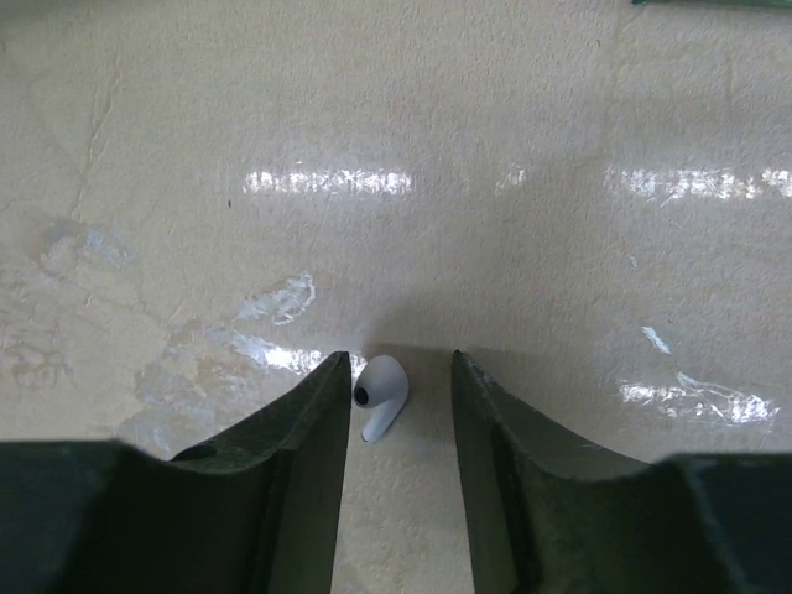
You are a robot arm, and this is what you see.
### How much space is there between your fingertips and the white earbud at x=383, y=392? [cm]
1.1 cm

